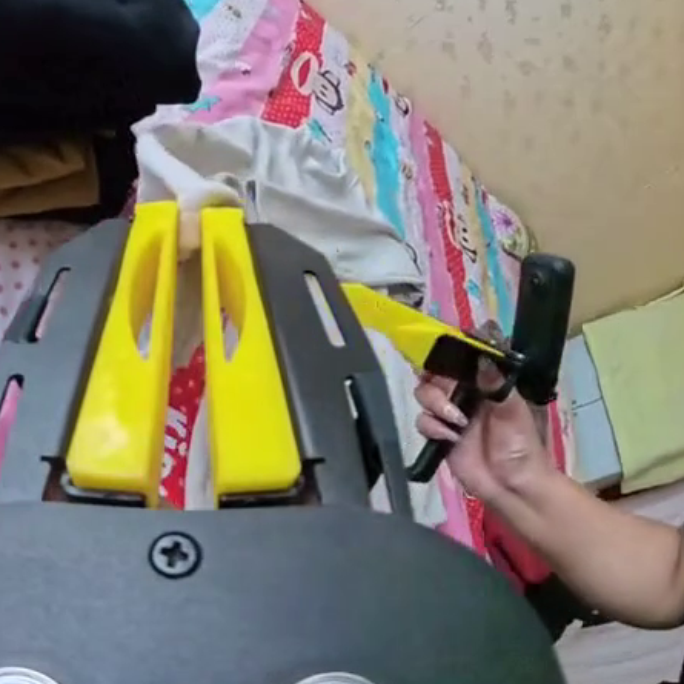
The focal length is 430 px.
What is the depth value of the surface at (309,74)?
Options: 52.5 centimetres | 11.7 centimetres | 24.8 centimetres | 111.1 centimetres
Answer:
111.1 centimetres
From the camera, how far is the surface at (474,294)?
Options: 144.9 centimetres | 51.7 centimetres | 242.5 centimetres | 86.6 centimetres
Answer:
144.9 centimetres
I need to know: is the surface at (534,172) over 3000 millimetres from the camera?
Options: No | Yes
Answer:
No
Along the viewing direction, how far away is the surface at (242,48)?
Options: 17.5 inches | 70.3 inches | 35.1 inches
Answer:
35.1 inches
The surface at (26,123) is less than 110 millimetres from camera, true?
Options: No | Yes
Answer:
No
